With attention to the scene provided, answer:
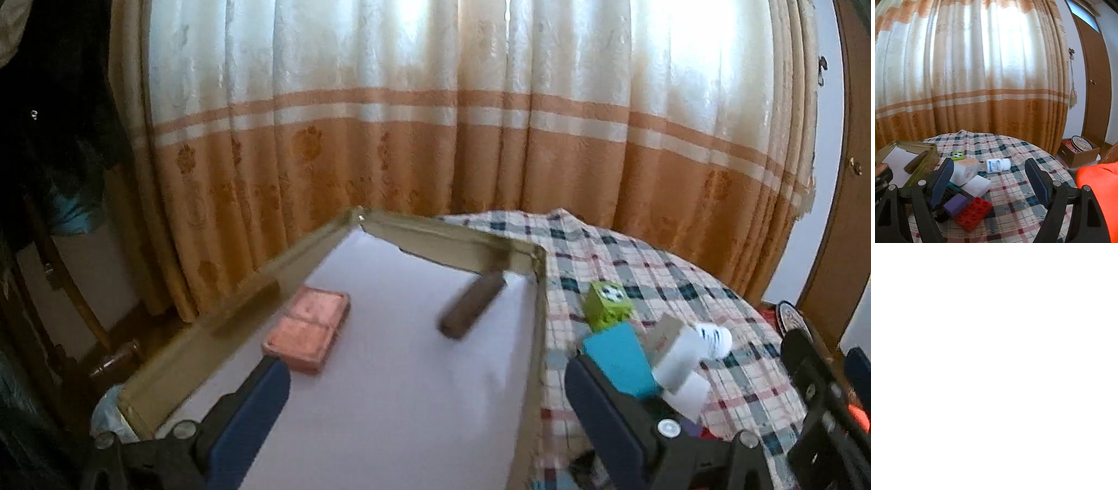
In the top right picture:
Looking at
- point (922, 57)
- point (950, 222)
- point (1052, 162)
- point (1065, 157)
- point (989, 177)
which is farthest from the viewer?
point (1065, 157)

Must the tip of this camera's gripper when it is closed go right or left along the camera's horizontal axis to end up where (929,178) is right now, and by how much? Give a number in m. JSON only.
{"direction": "left", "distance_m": 0.043}

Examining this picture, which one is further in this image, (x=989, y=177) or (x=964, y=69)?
(x=964, y=69)

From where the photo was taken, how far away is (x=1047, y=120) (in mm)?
730

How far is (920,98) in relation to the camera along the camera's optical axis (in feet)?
1.938

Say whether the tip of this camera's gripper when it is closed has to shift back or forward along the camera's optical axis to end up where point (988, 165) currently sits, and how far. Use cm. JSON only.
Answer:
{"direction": "forward", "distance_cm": 11.6}

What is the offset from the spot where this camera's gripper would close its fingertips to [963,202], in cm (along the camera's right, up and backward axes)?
(-4.2, -7.9, -1.1)

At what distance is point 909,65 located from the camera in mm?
470

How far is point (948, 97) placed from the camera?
0.588 meters

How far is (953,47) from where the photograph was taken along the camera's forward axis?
513 mm

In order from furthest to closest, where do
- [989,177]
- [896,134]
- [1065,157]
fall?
[1065,157] → [896,134] → [989,177]

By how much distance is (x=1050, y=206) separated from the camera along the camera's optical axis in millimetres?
50

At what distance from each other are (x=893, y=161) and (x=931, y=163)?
0.154 meters

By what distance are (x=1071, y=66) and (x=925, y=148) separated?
1.225 m

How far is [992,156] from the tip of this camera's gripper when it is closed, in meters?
0.210

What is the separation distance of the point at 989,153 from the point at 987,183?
0.469 feet

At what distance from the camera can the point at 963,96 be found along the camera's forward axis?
59.8cm

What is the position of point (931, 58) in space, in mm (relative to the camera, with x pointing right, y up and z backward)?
(-370, 382, -526)

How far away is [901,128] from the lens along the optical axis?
1.938 ft

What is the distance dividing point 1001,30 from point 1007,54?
186 mm

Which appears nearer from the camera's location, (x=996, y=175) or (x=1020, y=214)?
(x=1020, y=214)

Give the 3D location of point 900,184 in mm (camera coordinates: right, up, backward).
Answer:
(-220, -144, -165)

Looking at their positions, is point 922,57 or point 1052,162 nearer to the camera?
point 1052,162

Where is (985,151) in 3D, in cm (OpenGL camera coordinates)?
(-3.5, -9.5, -35.4)

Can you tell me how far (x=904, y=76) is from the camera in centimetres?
47.2

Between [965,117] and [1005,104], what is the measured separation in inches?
10.07

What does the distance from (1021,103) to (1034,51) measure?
384 mm
